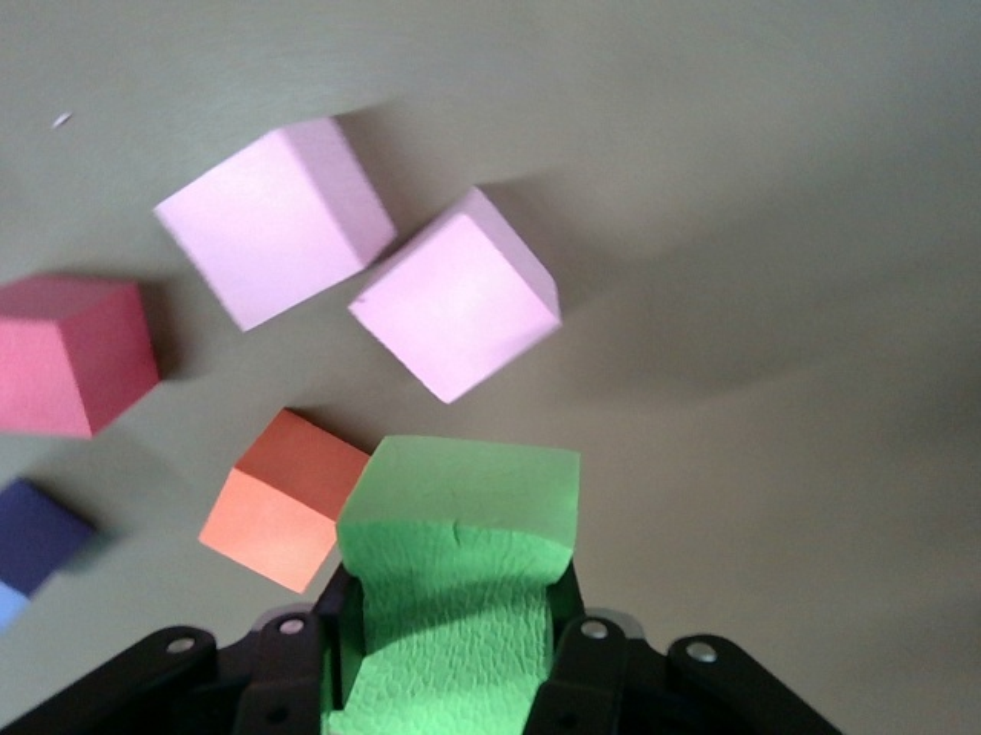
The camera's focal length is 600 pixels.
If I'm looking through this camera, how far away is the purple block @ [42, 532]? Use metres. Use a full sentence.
The purple block @ [42, 532] is at a depth of 0.369 m.
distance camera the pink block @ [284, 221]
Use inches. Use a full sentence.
The pink block @ [284, 221] is at a depth of 9.0 in.
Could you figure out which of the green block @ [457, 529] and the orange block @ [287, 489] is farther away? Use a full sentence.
In this photo, of the green block @ [457, 529] and the orange block @ [287, 489], the more distant one is the orange block.
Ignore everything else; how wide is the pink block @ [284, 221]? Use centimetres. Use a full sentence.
Width-wise, the pink block @ [284, 221] comes in at 5.8 cm.
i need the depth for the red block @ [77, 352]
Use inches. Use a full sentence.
Seen from the camera, the red block @ [77, 352] lies at a depth of 10.7 in.
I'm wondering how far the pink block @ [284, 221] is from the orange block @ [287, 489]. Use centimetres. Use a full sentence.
The distance separating the orange block @ [287, 489] and the pink block @ [284, 221] is roughly 13.7 cm.
